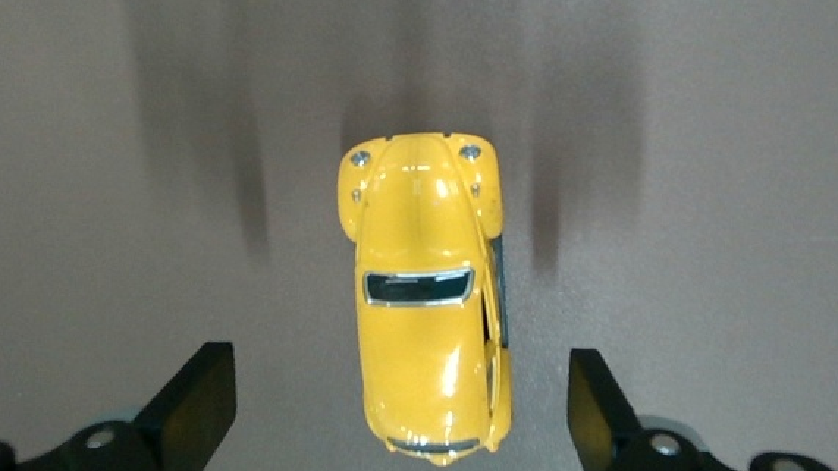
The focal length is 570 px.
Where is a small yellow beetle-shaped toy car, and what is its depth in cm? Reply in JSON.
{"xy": [427, 298], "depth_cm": 15.2}
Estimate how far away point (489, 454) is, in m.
0.200
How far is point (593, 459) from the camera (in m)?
0.124
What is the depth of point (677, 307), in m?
0.182
